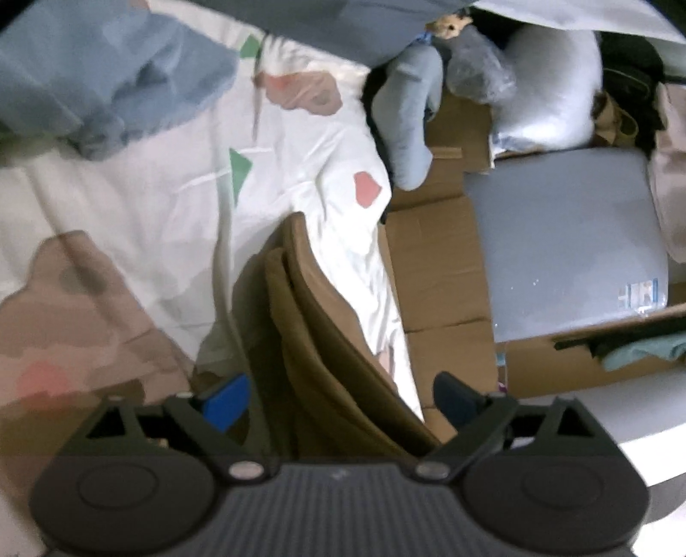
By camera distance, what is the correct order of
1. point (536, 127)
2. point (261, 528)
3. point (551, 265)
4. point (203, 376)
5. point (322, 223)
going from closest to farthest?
point (261, 528) → point (203, 376) → point (322, 223) → point (536, 127) → point (551, 265)

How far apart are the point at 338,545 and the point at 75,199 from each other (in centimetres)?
20.2

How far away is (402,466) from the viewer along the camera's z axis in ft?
0.197

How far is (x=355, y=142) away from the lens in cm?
41.1

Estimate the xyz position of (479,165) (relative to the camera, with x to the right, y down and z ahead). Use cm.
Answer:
(30.3, -29.3, 59.3)

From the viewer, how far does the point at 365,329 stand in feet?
1.617

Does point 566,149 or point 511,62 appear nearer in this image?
point 511,62

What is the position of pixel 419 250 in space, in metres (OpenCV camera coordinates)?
(0.180, -0.114, 0.693)

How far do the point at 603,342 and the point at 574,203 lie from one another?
1.544ft

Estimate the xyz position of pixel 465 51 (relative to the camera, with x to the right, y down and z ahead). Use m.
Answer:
(0.250, -0.493, 0.444)

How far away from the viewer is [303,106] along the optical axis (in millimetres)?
343

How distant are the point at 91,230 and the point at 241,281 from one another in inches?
5.28

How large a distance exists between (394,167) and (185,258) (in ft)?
1.356

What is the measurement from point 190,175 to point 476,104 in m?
0.613

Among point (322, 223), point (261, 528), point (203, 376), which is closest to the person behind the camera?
point (261, 528)

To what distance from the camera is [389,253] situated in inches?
28.20

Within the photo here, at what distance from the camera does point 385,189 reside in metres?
0.491

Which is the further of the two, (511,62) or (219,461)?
(511,62)

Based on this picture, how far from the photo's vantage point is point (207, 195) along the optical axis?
224 mm

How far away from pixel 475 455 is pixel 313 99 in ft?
1.374

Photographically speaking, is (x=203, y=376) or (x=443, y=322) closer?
(x=203, y=376)

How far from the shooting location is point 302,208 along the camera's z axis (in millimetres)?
352

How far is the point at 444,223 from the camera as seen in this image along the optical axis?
2.208ft
